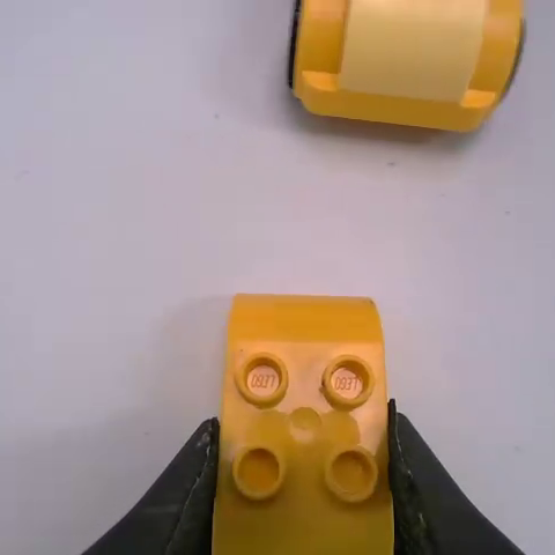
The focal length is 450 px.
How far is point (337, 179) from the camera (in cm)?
13.0
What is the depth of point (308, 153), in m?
0.134
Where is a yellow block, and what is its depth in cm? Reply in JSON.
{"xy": [303, 488], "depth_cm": 8.1}
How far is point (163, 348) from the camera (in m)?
0.111
